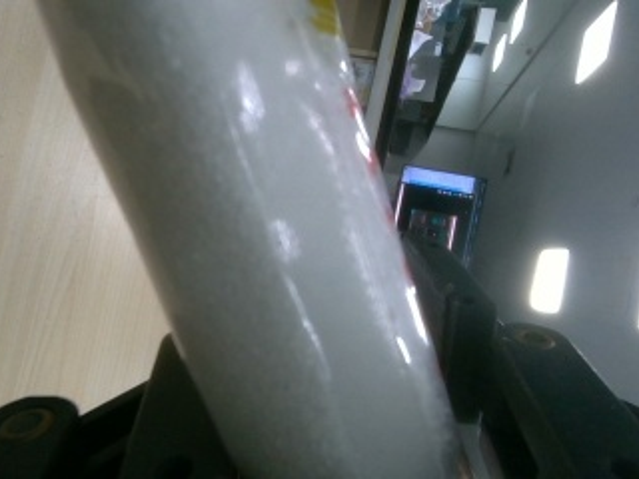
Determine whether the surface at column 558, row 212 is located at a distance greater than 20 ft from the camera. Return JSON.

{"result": false}

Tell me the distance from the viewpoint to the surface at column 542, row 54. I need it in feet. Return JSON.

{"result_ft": 11}

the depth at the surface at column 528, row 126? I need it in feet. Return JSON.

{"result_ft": 11}

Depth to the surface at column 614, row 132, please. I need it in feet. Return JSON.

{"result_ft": 8}

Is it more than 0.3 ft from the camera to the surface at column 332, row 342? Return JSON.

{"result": false}

